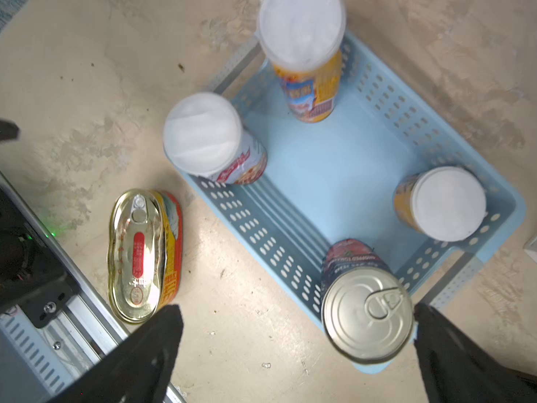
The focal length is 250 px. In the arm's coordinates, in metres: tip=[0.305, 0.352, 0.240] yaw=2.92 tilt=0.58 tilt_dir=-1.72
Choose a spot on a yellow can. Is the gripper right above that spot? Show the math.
Yellow can: pixel (444, 204)
Where the gripper would land: (307, 246)
Error right in the picture ≈ 0.132 m
Error up in the picture ≈ 0.048 m
Picture right, in the arm's axes = (cos(yaw), sin(yaw)) = (cos(2.92), sin(2.92)) = (-0.976, 0.220)
Picture up, in the arm's axes = (-sin(yaw), cos(yaw)) = (-0.220, -0.976)
Move = error right × picture right + error up × picture up = 0.132 × (-0.976, 0.220) + 0.048 × (-0.220, -0.976) = (-0.139, -0.018) m
Target = tip + move = (0.305, 0.352) + (-0.139, -0.018) = (0.166, 0.334) m
Distance to move = √((-0.139)² + (-0.018)²) = 0.140 m
Lined up (within 0.02 m)? 0.140 ≥ 0.02, so no
